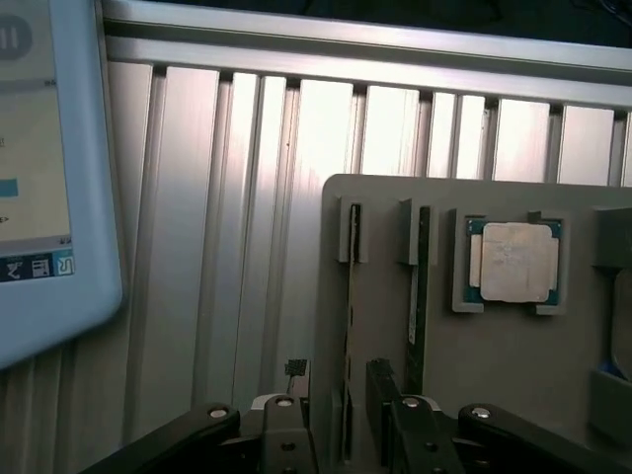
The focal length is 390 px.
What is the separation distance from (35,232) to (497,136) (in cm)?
26.0

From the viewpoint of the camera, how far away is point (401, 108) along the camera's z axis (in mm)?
231

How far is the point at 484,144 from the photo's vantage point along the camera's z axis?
0.23 m

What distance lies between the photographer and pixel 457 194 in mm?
225

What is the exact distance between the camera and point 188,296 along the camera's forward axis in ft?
0.74

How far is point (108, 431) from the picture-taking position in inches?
8.89

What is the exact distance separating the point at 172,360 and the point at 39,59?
17.5 centimetres

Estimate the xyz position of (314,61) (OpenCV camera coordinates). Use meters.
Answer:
(0.000, -0.108, 0.231)

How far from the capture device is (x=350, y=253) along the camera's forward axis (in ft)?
0.69

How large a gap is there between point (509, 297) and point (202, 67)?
220 mm

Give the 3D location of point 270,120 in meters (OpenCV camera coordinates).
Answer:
(-0.027, -0.072, 0.230)

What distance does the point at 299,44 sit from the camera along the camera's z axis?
23.1 centimetres

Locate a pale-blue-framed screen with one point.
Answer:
(39,197)

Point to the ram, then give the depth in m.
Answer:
[351,308], 0.217 m

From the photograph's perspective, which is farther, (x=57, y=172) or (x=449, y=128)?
(x=449, y=128)

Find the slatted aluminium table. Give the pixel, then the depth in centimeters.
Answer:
[237,197], 22.9 centimeters

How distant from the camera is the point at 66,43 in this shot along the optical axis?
19.6 centimetres

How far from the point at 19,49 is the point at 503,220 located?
0.28 metres

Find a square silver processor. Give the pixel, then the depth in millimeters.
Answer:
(513, 262), 211 millimeters

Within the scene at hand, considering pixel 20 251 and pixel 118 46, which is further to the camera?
pixel 118 46

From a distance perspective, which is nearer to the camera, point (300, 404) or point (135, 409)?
point (300, 404)
